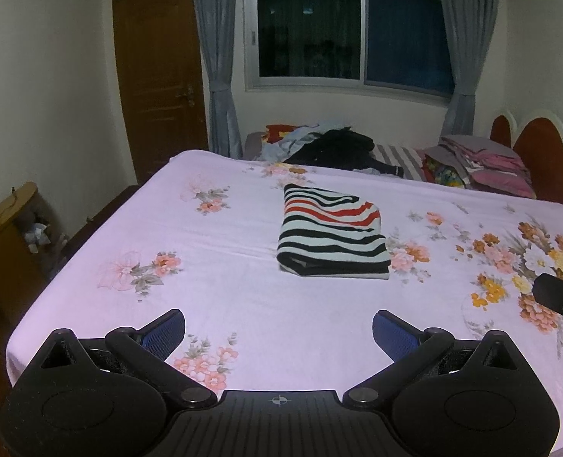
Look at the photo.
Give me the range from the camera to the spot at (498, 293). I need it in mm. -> 468 mm
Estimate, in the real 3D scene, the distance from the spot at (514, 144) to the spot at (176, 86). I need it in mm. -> 2575 mm
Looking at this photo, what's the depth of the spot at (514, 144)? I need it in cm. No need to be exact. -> 146 cm
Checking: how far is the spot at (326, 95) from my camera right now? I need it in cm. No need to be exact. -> 197 cm
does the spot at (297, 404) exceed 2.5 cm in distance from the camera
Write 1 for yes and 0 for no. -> 1
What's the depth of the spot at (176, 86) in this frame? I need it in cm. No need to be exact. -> 197 cm
